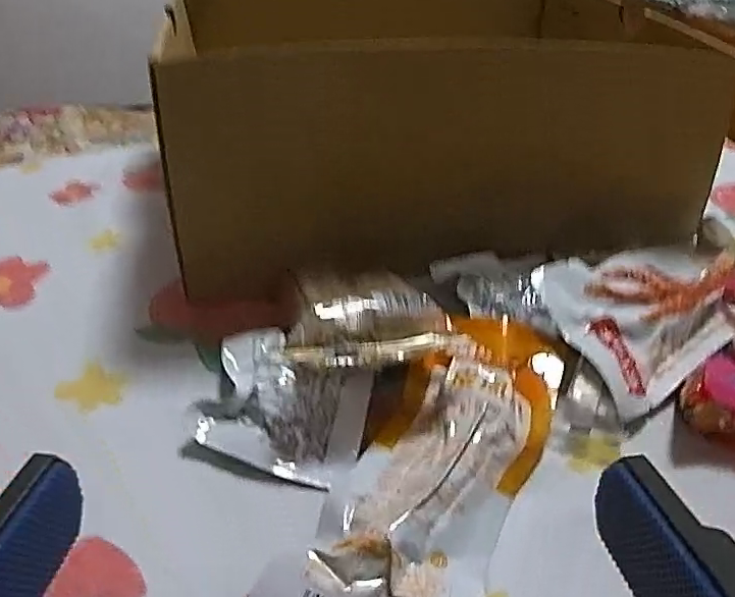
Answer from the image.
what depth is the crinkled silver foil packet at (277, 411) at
8.7 inches.
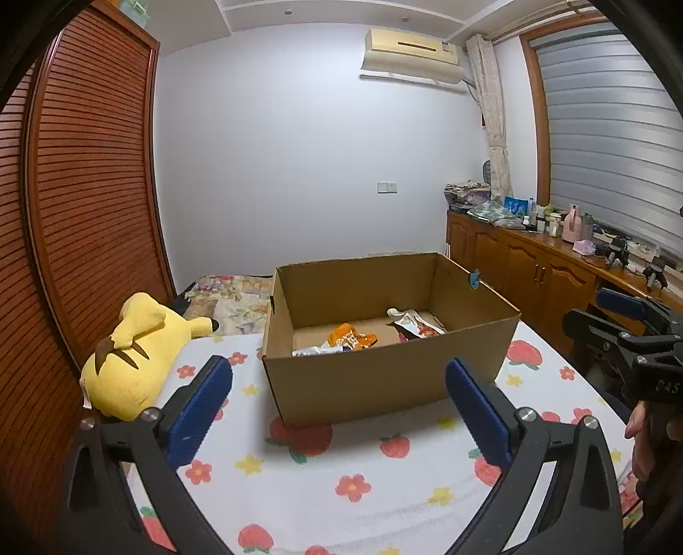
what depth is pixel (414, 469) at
8.4 inches.
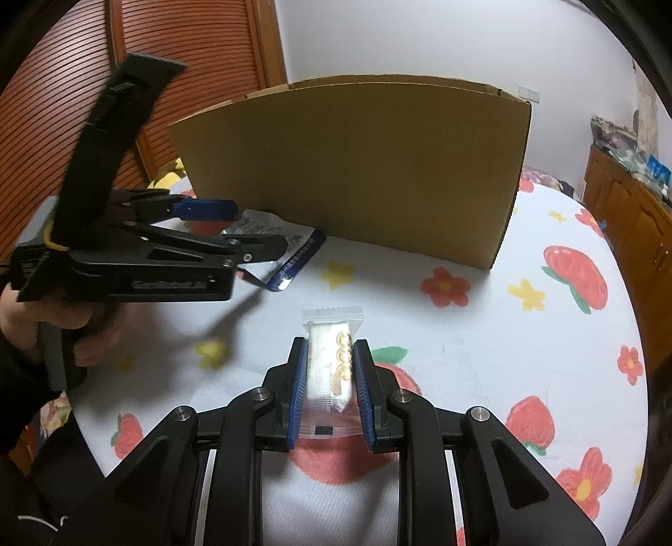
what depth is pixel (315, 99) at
5.0 inches.
